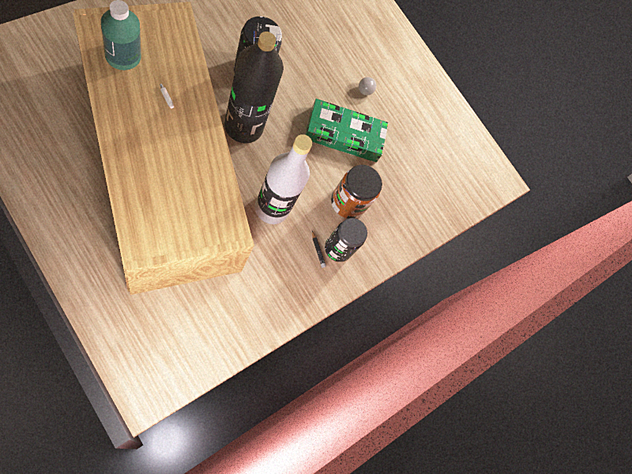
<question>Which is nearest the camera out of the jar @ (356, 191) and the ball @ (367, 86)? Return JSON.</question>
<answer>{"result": "jar"}</answer>
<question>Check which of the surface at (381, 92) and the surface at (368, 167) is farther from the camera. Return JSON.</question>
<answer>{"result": "surface at (381, 92)"}</answer>
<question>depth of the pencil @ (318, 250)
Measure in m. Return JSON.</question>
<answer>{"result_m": 1.28}</answer>
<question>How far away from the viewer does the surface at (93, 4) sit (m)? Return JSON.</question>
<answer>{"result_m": 1.35}</answer>
